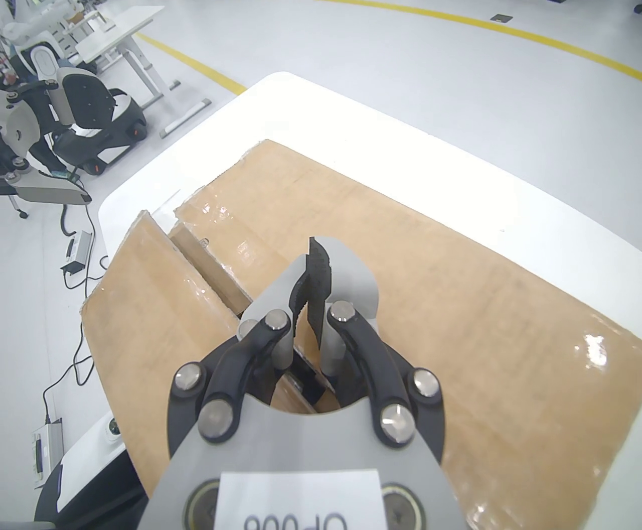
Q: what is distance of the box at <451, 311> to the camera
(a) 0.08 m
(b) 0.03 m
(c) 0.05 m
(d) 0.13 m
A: d
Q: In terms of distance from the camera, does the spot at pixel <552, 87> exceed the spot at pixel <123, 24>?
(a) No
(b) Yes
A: a
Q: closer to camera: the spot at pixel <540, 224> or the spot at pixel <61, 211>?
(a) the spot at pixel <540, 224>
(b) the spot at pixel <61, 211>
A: a
